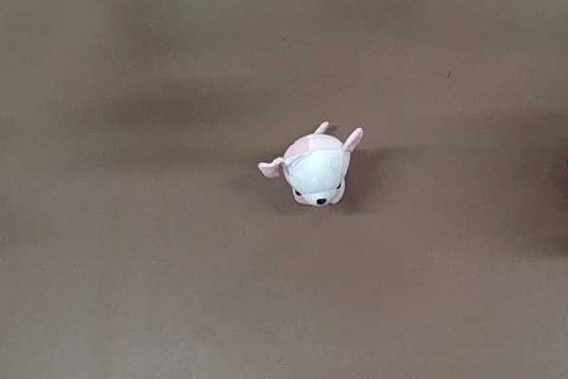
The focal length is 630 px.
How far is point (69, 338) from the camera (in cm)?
104.0
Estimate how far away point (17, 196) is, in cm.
112.8
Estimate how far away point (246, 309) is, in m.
1.050
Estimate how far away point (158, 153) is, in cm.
115.5
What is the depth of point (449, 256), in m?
1.072
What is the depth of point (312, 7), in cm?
125.2
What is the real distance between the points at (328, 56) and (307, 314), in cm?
48.4
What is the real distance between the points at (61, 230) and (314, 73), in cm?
52.9
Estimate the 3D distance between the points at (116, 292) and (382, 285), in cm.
44.8
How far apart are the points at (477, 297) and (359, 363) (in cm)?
22.2
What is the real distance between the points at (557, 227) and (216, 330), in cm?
60.1
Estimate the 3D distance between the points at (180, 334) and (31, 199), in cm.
37.3
